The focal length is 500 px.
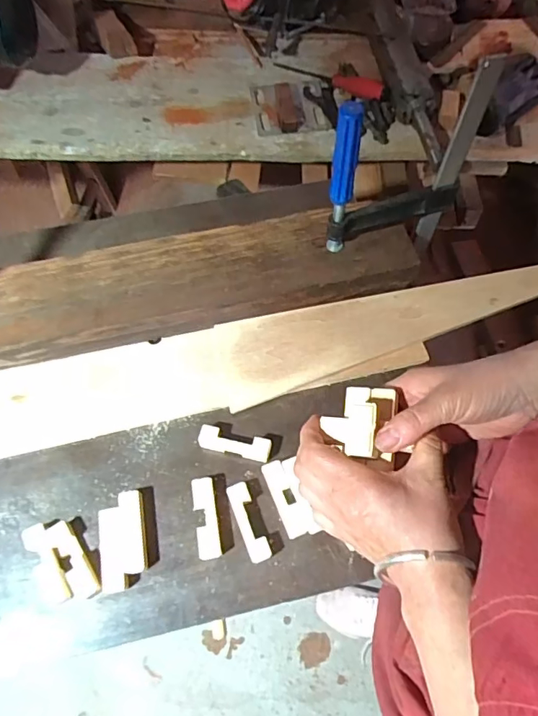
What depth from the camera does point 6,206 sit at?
1781 mm

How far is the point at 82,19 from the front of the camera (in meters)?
1.09

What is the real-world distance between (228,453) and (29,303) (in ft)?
0.94

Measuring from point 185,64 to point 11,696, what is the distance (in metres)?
1.37

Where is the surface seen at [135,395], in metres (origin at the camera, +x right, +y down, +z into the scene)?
(-0.153, 0.044, 0.578)

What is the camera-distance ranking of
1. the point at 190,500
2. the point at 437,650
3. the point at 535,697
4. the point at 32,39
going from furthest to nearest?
the point at 32,39 → the point at 190,500 → the point at 437,650 → the point at 535,697

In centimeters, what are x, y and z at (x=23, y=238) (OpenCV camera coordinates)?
(-33.8, -16.6, 69.1)

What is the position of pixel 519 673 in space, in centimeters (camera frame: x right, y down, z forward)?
(9.2, 11.6, 18.5)

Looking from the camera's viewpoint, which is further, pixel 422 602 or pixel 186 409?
pixel 186 409

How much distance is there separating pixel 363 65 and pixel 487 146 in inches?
12.36

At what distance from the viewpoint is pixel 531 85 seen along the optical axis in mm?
893

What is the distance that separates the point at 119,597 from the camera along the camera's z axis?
49.1 centimetres

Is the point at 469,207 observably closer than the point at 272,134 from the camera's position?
No

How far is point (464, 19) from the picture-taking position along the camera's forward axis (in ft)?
3.29

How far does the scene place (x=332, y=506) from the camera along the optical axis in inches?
15.21

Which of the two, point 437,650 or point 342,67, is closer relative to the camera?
point 437,650

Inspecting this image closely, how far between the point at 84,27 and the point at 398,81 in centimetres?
69.3

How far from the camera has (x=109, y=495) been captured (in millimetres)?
532

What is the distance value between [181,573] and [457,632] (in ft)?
0.92

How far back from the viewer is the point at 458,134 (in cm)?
53.3

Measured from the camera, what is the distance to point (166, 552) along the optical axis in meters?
0.51

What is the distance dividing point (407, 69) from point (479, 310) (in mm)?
571

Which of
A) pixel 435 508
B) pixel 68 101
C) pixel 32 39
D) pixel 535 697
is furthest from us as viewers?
pixel 68 101
